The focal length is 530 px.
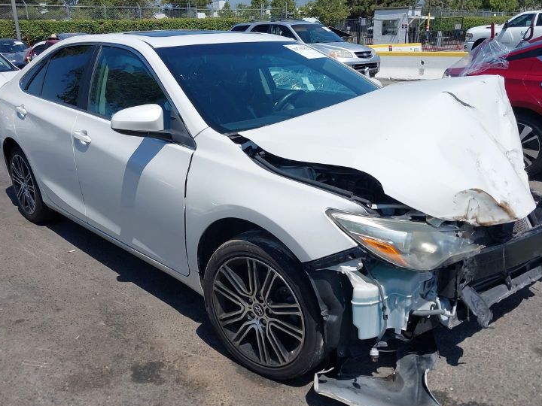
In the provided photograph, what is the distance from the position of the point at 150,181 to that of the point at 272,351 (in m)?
1.23

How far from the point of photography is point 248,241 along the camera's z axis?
2676 mm

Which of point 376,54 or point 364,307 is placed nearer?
point 364,307

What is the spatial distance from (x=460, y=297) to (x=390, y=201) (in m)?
0.54

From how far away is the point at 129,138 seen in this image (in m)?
3.42

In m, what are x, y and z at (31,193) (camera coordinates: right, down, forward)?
(-2.22, -0.09, 4.96)

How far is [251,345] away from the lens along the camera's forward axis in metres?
2.94

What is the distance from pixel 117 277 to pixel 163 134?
1.47 meters

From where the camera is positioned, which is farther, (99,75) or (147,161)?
(99,75)

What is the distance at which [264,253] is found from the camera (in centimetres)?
259

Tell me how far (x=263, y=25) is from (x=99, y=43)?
1258cm

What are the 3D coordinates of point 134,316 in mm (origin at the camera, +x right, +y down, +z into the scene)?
(-914, 758, 3582)

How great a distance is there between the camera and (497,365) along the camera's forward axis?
2.91 meters

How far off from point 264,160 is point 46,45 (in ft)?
56.3

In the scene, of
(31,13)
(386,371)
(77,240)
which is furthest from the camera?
(31,13)

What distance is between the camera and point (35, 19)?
32.1 meters

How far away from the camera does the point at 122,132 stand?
129 inches

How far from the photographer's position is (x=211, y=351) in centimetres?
318

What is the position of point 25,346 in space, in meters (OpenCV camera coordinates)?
(-1.50, 0.88, 3.28)

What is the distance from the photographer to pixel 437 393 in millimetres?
2712

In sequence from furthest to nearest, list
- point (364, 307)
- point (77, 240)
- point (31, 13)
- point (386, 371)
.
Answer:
point (31, 13), point (77, 240), point (386, 371), point (364, 307)

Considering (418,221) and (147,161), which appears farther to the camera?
(147,161)

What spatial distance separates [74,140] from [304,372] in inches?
93.9
